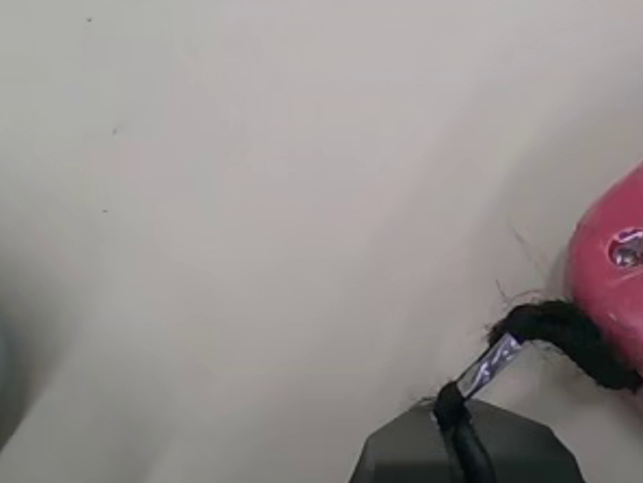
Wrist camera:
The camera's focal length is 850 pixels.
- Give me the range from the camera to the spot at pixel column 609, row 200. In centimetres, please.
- 9.6 centimetres
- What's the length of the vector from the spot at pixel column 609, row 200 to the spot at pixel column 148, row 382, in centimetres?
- 6.1 centimetres
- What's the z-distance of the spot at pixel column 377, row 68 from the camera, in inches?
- 5.2 inches
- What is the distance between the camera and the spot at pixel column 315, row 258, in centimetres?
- 11.7 centimetres
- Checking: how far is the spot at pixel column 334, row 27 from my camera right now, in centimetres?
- 13.8 centimetres
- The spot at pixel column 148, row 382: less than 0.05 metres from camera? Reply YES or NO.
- NO
